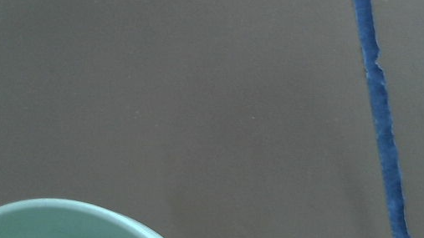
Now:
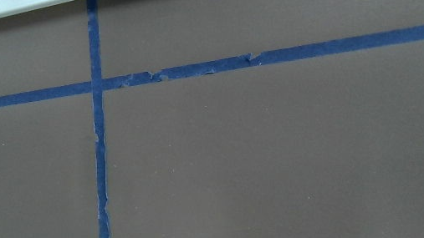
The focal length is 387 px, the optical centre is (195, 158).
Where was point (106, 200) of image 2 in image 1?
[381, 48]
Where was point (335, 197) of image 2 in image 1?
out of view
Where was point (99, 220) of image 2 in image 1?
[373, 79]
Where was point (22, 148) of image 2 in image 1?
out of view
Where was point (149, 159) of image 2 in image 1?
out of view
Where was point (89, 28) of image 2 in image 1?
out of view
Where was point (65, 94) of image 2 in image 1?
out of view
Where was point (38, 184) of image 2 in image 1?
[261, 42]
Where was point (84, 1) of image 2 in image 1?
out of view
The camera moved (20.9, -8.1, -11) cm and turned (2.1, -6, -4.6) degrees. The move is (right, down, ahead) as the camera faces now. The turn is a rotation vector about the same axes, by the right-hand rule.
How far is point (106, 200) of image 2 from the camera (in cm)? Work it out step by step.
Same point in image 1: (381, 48)
Lens distortion: small
Corrected for the turn = (381, 48) rotated by (-2.1, 6, 4.6) degrees = (440, 75)
Parallax in x = 440 - 106 = 334 px
Pixels from centre = 440 - 195 = 245 px
Depth = (focal length · move right - pixels from centre · move ahead) / parallax = (387 · 20.9 - 245 · (-11)) / 334 = (8088.3 - (-2695)) / 334 = 10783.3 / 334 = 32.3 cm
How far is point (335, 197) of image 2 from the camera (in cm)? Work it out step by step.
Same point in image 1: out of view, so can't triangulate
Depth by eye ≈ 27.2 cm
